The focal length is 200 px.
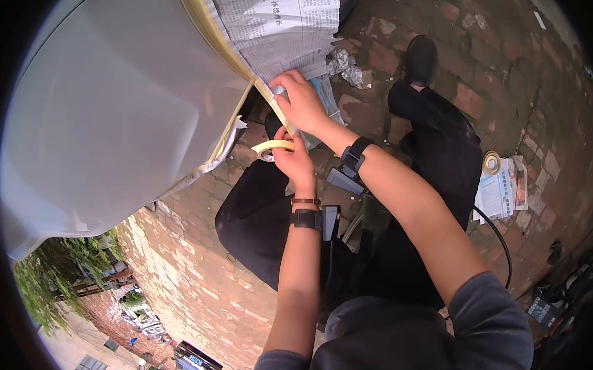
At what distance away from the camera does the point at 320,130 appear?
0.341 meters

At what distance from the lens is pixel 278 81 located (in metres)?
0.352

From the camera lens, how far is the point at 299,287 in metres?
0.327

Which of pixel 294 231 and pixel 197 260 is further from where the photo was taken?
pixel 197 260

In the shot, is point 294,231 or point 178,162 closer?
point 178,162

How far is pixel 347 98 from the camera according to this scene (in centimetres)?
70.6

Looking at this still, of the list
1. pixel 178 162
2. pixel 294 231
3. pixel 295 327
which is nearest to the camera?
pixel 295 327

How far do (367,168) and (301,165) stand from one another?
0.145 metres

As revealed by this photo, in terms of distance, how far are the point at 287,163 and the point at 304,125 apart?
90 mm

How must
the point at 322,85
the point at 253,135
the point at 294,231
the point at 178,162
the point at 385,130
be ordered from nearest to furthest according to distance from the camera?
1. the point at 178,162
2. the point at 294,231
3. the point at 322,85
4. the point at 385,130
5. the point at 253,135

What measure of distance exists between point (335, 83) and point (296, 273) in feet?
2.236

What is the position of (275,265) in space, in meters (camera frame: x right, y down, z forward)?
(-0.045, 0.167, 0.396)

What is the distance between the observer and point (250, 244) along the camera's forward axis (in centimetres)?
38.7

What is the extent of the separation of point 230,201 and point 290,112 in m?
0.256

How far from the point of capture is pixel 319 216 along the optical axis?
394 mm

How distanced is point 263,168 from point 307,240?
0.328 meters

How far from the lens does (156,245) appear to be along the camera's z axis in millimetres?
1909

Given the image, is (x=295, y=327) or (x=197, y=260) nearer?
(x=295, y=327)

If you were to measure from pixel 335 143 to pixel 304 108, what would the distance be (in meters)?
0.083

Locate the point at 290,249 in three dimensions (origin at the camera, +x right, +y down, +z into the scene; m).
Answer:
(-0.012, 0.123, 0.375)

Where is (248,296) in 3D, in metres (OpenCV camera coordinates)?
(-0.406, 0.923, 1.467)

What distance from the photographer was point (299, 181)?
1.328 feet

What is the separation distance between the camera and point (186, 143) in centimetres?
30.0
